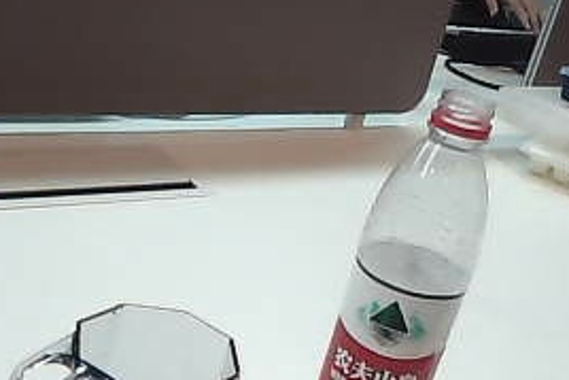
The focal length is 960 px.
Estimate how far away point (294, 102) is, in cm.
111.2
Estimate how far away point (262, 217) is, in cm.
89.6
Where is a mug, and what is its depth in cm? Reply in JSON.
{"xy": [151, 376], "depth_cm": 48.2}
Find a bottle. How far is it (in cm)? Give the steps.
Pixel: (425, 221)
Edges: (356, 265), (458, 299)
Apparent size = sqrt((458 - 356)^2 + (299 - 265)^2) = 108 px
True size ≈ 6.0 cm
Depth = focal length * true size / apparent size = 960 * 6.0 / 108 = 53.3 cm
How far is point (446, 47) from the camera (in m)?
1.56
